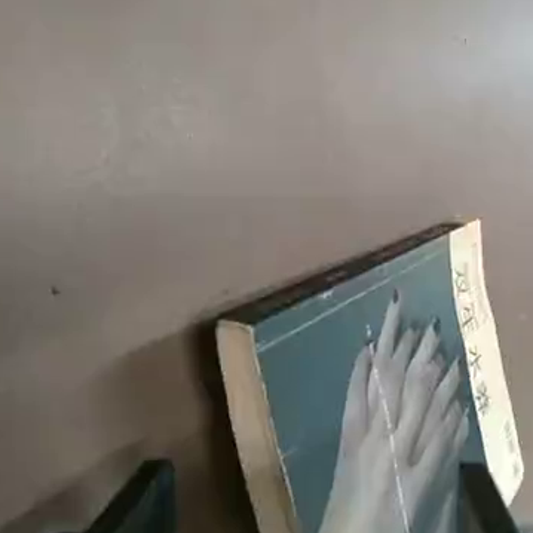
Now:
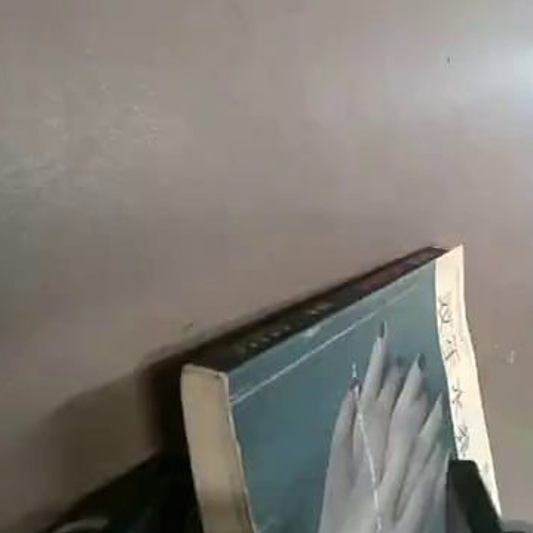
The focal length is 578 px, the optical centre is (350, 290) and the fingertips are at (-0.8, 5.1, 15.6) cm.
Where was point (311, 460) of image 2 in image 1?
[328, 404]
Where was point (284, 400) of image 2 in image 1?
[304, 350]
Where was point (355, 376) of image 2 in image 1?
[370, 335]
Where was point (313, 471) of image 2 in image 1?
[331, 413]
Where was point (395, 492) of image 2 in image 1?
[411, 440]
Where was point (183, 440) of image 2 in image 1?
[223, 388]
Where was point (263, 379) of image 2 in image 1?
[285, 332]
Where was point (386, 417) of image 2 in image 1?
[401, 374]
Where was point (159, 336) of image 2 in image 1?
[200, 299]
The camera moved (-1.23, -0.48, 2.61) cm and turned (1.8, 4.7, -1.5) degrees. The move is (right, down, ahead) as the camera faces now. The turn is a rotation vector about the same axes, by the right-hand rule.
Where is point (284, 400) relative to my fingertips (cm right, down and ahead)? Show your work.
Match in image 1: (304, 350)
Lens distortion: small
Corrected for the turn = (304, 350) rotated by (-1.8, -4.7, 1.5) degrees = (254, 367)
Shift in y = 367 - 400 = -33 px
Pixels from centre = 367 - 290 = 77 px
Depth = (focal length * move down - pixels from centre * move ahead) / shift = (578 * (-0.48) - 77 * 2.61) / (-33) = (-277.44 - 200.97) / (-33) = -478.41 / (-33) = 14.5 cm
Right of the camera = (x - centre x) * depth / focal length = (284 - 350) * 14.5 / 578 = -1.7 cm
Down from the camera = (y - centre y) * depth / focal length = (400 - 290) * 14.5 / 578 = 2.8 cm
From the fingertips = (right, down, depth) - fingertips = (-1.7, 2.8, 14.5) - (-0.8, 5.1, 15.6) = (-0.9, -2.3, -1.1) cm
Would closing now pinch that exact spot? no
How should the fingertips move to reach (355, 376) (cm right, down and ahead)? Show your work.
Match in image 1: (370, 335)
Lens distortion: small
Corrected for the turn = (370, 335) rotated by (-1.8, -4.7, 1.5) degrees = (321, 353)
Shift in x = 321 - 355 = -34 px
Pixels from centre = 321 - 350 = -29 px
Depth = (focal length * move right - pixels from centre * move ahead) / shift = (578 * (-1.23) - (-29) * 2.61) / (-34) = (-710.94 - (-75.69)) / (-34) = -635.25 / (-34) = 18.7 cm
Right of the camera = (x - centre x) * depth / focal length = (355 - 350) * 18.7 / 578 = 0.2 cm
Down from the camera = (y - centre y) * depth / focal length = (376 - 290) * 18.7 / 578 = 2.8 cm
From the fingertips = (right, down, depth) - fingertips = (0.2, 2.8, 18.7) - (-0.8, 5.1, 15.6) = (1.0, -2.3, 3.1) cm
Would closing now pinch that exact spot? no
